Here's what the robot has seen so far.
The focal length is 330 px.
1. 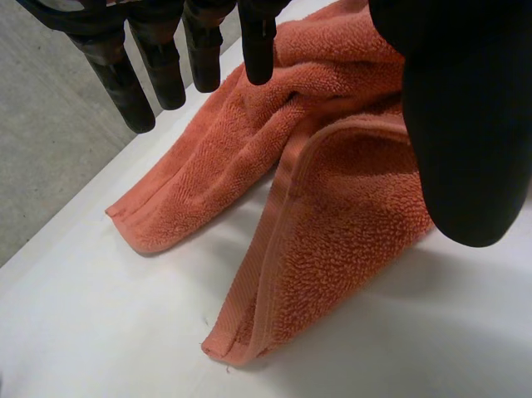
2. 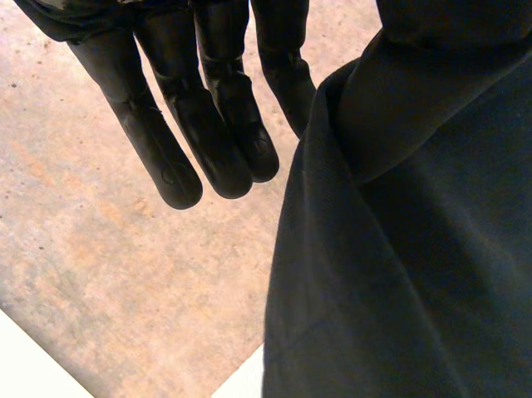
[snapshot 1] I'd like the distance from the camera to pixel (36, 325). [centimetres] Approximately 28.8 cm
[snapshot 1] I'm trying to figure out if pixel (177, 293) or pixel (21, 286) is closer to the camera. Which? Pixel (177, 293)
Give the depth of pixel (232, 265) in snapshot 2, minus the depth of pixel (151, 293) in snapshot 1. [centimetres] 48.8 cm
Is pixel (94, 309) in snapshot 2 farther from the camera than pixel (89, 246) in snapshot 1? Yes
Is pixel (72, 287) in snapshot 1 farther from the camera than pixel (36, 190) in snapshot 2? No
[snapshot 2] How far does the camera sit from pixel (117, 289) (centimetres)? Approximately 66.9 cm
